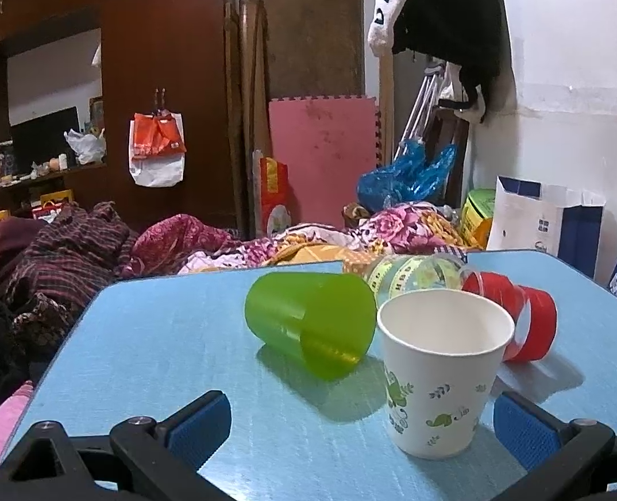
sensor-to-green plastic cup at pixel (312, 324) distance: 0.277 m
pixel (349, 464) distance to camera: 0.219 m
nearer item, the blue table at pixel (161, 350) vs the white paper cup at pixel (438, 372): The white paper cup
